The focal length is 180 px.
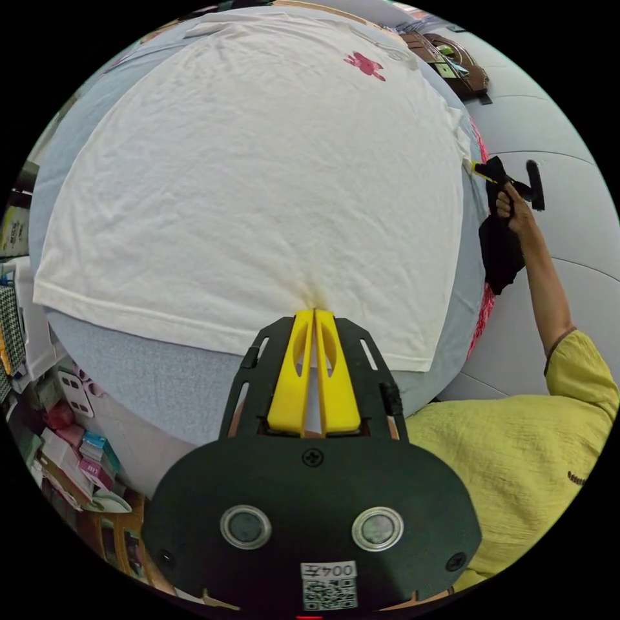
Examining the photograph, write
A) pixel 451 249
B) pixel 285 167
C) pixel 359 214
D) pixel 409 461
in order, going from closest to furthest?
1. pixel 409 461
2. pixel 285 167
3. pixel 359 214
4. pixel 451 249

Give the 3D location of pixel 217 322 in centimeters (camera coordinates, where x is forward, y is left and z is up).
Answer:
(15.7, 8.8, -0.6)

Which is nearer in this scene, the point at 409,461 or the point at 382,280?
the point at 409,461

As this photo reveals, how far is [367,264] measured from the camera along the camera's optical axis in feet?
0.69

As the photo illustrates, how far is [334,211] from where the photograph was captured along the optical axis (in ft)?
0.59

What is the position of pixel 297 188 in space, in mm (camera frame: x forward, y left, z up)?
(157, 15, 129)

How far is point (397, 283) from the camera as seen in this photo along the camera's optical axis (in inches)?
9.40

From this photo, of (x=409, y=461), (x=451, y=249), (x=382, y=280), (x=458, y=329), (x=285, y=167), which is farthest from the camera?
(x=458, y=329)

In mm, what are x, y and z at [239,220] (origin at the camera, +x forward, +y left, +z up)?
(145, 66, 87)

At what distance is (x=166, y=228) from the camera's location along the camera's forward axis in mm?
118

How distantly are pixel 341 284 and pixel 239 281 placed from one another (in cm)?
10.9

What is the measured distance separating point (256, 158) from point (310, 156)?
0.06 m

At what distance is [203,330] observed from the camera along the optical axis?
0.15 meters

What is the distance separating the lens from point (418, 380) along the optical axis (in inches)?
13.09

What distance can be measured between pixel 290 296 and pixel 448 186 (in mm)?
392

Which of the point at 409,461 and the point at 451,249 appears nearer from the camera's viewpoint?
the point at 409,461

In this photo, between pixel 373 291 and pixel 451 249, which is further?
pixel 451 249

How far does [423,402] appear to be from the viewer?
1.244ft

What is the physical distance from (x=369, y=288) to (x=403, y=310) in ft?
0.27

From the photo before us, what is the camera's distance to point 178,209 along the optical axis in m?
0.12

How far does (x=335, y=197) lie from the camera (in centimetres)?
17.5

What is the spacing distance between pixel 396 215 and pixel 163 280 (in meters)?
0.28

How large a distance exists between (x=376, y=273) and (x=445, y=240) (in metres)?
0.20
